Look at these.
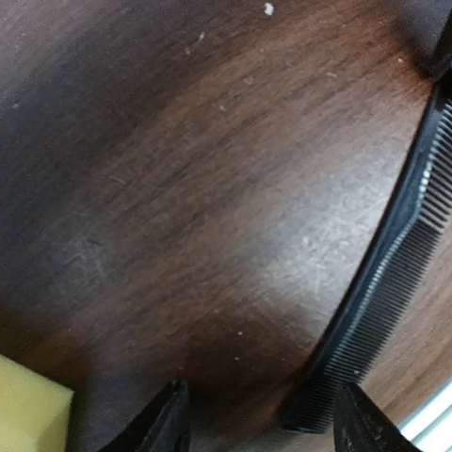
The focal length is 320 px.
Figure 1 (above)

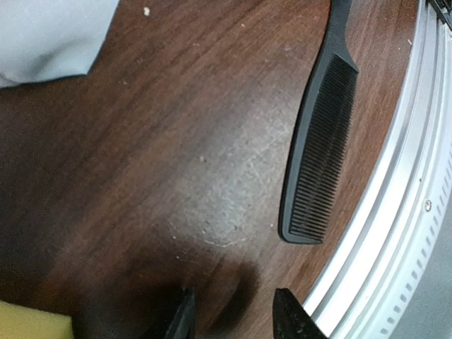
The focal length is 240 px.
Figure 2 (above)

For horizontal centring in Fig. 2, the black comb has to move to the left.
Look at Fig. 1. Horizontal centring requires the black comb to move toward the left.
